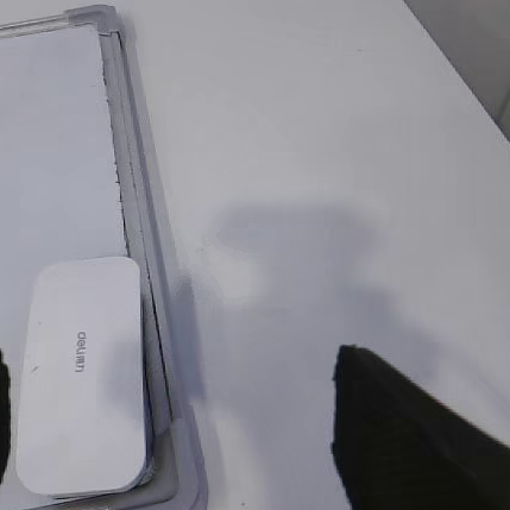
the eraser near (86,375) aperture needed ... 6.2 centimeters
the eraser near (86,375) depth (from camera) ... 29.0 centimeters
